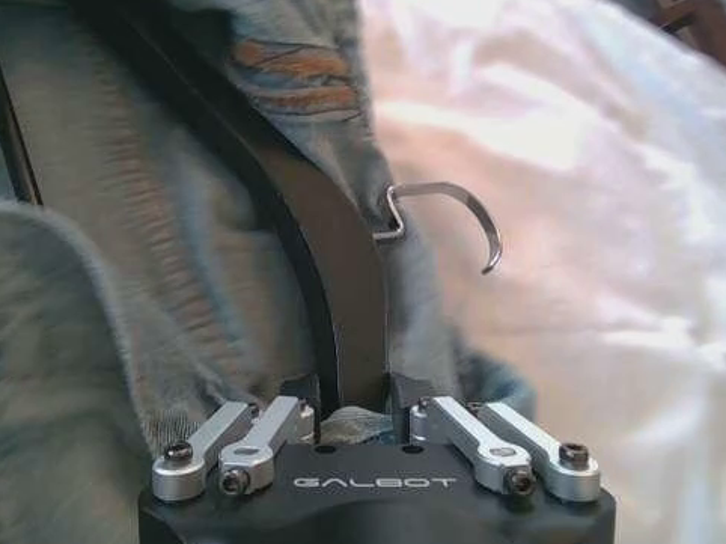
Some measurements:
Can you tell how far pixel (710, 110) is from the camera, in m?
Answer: 0.727 m
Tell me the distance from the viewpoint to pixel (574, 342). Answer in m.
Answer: 0.347 m
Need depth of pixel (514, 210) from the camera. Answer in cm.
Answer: 37.6 cm
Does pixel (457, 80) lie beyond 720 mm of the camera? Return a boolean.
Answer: false
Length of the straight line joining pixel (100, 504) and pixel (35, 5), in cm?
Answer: 19.5 cm
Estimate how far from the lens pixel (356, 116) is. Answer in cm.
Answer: 25.8 cm
